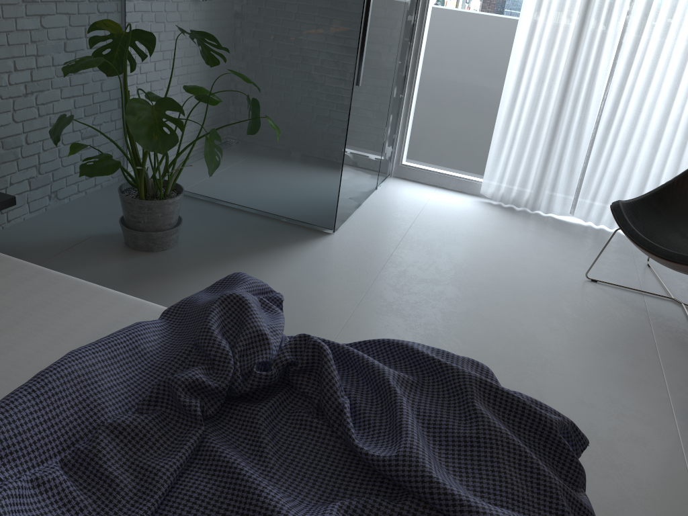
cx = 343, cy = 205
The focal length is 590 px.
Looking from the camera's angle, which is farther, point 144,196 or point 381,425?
point 144,196

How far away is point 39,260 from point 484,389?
2218 millimetres

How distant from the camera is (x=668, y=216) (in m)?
3.16

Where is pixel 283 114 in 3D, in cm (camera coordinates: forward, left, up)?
(320, 32, 49)

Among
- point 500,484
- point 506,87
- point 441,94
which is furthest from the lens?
point 441,94

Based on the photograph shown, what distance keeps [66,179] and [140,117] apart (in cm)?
124

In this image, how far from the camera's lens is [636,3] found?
3462mm

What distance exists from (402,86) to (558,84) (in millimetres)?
1012

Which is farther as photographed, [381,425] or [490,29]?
[490,29]

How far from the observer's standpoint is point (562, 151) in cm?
385

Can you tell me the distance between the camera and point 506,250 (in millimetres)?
3415

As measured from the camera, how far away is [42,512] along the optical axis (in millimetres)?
940

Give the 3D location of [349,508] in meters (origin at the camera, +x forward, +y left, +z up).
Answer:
(0.98, -0.01, -0.50)

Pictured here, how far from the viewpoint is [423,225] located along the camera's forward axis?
360 centimetres

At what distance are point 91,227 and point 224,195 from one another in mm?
766

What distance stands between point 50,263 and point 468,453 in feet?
7.27

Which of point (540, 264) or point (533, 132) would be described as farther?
point (533, 132)

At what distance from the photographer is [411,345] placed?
1.34 metres

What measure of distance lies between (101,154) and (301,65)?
1079 mm

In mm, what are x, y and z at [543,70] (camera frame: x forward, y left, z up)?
(3718, -1248, 845)

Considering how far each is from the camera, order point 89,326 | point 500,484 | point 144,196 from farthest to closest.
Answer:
point 144,196
point 89,326
point 500,484

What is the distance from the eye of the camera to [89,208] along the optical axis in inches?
128

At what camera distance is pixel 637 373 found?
2439 millimetres
